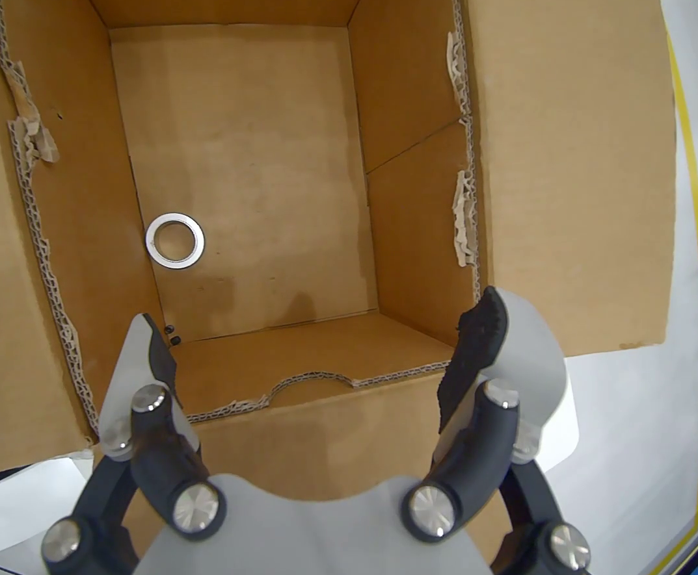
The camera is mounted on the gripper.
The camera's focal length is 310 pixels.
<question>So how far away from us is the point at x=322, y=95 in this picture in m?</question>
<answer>0.301 m.</answer>
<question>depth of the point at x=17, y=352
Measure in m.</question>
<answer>0.121 m.</answer>
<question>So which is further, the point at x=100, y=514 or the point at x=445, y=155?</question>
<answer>The point at x=445, y=155.</answer>
